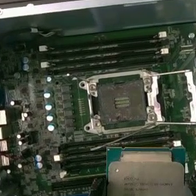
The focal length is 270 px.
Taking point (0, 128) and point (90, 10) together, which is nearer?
point (90, 10)

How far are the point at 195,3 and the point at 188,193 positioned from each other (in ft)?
0.52

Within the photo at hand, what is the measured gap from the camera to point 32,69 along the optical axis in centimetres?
35.9

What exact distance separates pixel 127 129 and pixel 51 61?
129mm

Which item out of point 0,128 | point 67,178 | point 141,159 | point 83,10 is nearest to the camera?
point 141,159

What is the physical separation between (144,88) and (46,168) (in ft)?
0.53

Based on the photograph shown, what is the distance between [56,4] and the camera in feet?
0.66

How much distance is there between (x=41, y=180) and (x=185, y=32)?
0.874 feet

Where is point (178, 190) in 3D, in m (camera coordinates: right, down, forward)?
(0.045, 0.052, 0.151)

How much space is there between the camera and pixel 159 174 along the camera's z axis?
153 millimetres

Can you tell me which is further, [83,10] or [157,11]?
[157,11]

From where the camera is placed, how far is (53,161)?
0.36 metres

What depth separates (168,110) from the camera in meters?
0.35

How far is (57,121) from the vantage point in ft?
1.18

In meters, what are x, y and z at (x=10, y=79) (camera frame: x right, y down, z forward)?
(-0.111, -0.025, 0.362)

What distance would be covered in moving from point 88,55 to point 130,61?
0.175ft

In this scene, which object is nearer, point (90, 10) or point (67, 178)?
point (90, 10)

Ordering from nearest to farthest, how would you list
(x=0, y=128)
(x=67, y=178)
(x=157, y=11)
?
(x=157, y=11) < (x=0, y=128) < (x=67, y=178)

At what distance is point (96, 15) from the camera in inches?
10.44

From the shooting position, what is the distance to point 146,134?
347 mm

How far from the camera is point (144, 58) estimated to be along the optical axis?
0.34m

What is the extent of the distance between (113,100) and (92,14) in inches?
4.89

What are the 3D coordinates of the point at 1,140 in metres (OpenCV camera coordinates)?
(-0.115, 0.051, 0.347)
